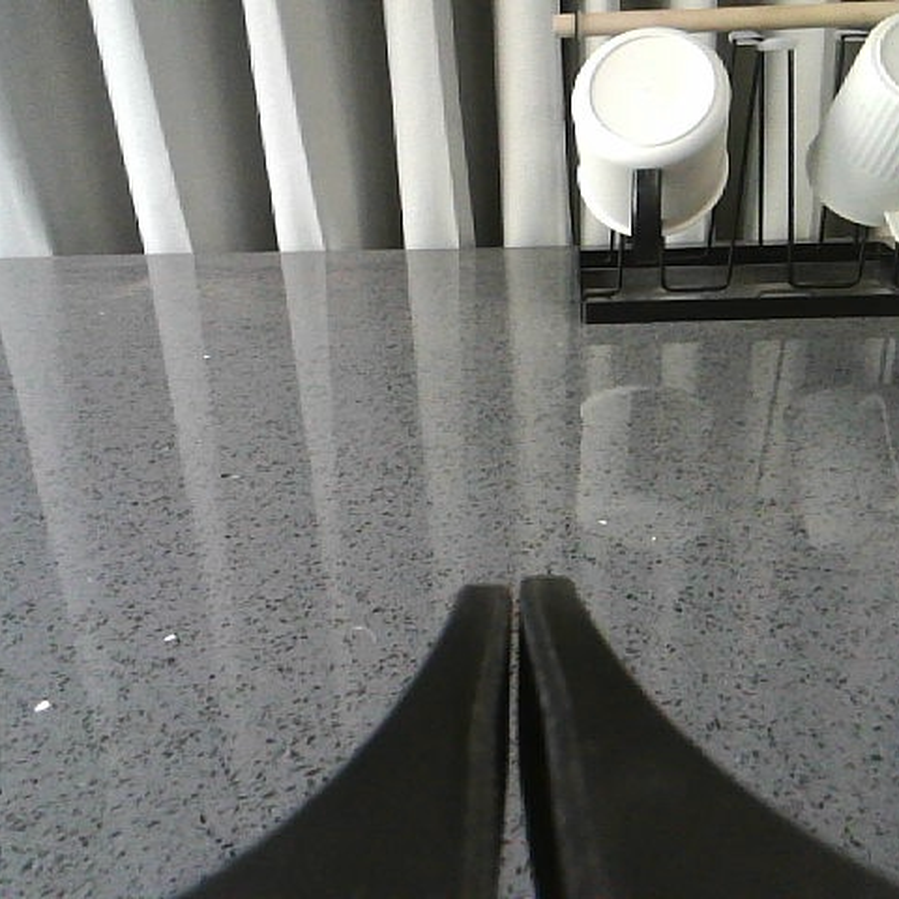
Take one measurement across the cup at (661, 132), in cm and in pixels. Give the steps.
Real size ≈ 8.1 cm
Endpoints: (575, 132), (725, 132)
Apparent size = 725 - 575 = 150 px
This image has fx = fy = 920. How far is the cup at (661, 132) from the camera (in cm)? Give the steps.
Distance = focal length × real size / apparent size = 920 × 8.1 / 150 = 49.7 cm
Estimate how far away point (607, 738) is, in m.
0.077
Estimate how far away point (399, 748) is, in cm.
7.6
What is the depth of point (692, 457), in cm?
40.0
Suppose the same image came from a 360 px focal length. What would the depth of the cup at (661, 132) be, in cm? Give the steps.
Distance = focal length × real size / apparent size = 360 × 8.1 / 150 = 19.4 cm
